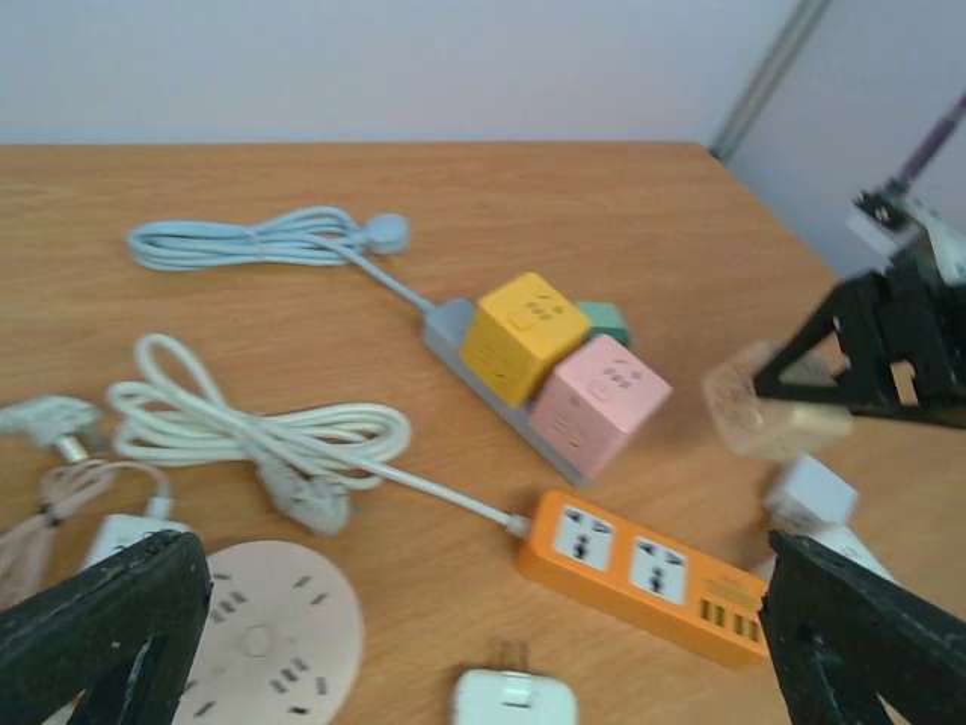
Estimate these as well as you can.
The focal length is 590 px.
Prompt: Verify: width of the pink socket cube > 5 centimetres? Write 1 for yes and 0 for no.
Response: 1

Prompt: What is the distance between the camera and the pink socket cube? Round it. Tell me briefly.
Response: 36 centimetres or so.

